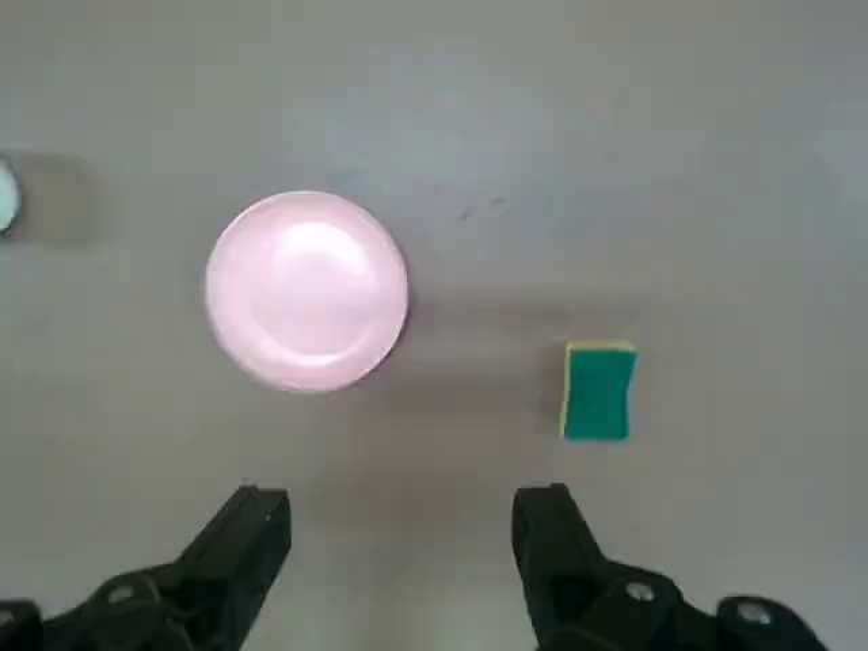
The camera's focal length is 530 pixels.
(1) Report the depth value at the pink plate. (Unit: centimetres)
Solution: roughly 54 centimetres
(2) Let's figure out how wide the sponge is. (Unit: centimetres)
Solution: roughly 7 centimetres
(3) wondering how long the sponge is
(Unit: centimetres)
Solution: roughly 10 centimetres
